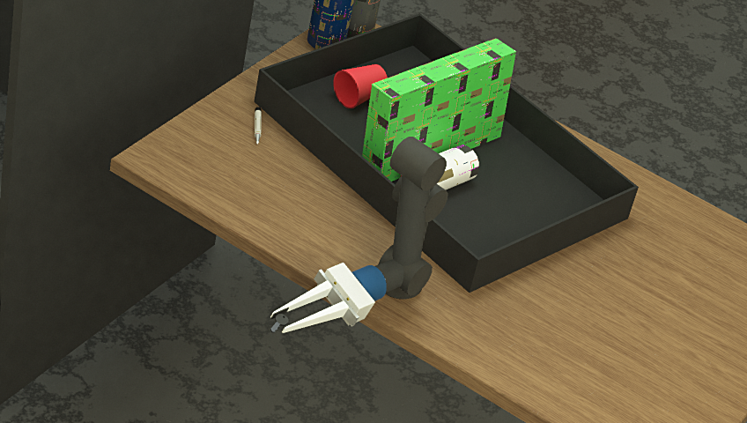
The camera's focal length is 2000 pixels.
The scene depth at the cup near <357, 84> is 3.68m.
The scene depth at the box near <440, 104> is 3.55m.
The scene depth at the marker near <257, 123> is 3.63m.
